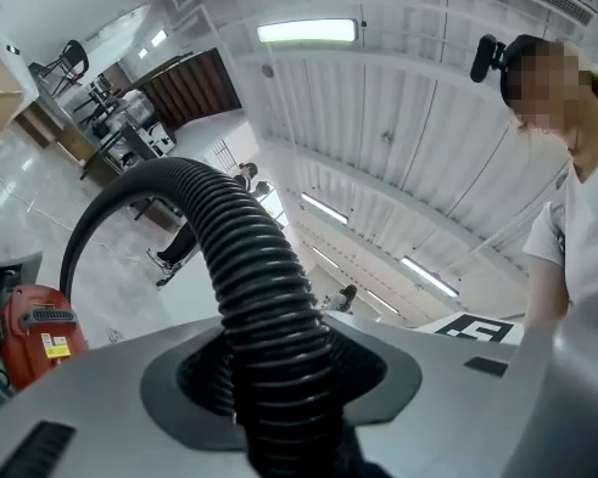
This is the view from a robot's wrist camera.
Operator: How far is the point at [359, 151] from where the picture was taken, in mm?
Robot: 2422 mm
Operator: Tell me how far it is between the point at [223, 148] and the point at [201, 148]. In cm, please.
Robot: 61.1 cm
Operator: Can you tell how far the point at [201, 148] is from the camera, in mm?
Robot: 2842 mm
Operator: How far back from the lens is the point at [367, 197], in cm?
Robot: 312.3 cm
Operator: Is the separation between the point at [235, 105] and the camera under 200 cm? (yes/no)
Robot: no
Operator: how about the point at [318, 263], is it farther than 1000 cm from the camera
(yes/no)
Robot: no
